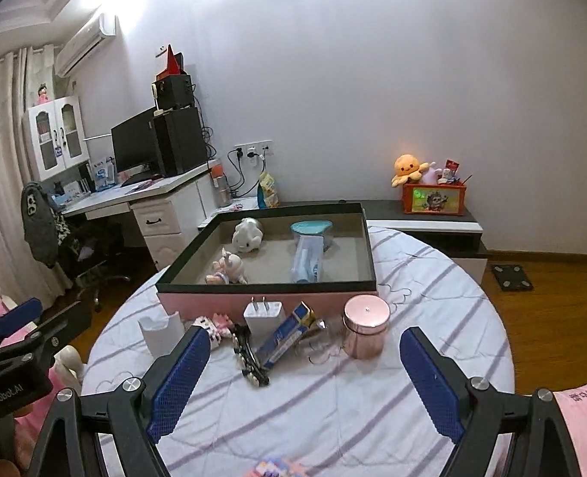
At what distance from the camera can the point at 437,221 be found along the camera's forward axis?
45.03 inches

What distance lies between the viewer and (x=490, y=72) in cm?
92.7

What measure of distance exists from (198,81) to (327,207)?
4.817 ft

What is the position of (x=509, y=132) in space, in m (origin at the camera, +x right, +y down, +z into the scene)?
(1.213, -0.642, 1.044)

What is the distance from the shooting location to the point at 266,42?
1.20 meters

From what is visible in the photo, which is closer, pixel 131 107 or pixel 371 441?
pixel 371 441

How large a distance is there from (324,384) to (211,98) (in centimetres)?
165.9

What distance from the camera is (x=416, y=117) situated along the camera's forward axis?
1203 millimetres

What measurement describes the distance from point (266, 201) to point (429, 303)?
1.25 m

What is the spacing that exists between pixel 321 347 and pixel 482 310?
0.672 feet

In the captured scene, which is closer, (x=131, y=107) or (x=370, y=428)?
(x=370, y=428)

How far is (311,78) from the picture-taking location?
125.2cm

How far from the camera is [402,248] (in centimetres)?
40.7

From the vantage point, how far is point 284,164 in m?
1.53

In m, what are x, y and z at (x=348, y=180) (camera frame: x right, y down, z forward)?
(0.309, -0.337, 1.472)

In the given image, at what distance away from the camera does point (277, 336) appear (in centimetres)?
25.1

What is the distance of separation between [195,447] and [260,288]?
0.597ft

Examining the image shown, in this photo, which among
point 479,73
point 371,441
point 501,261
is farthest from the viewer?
point 501,261

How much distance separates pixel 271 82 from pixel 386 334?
1.46 metres

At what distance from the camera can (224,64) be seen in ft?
4.28

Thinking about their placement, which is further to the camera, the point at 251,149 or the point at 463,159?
the point at 251,149

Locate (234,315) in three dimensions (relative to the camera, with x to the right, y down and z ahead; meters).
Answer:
(-0.073, 0.093, 0.310)

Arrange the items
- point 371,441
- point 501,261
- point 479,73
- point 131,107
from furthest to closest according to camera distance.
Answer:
point 131,107, point 501,261, point 479,73, point 371,441
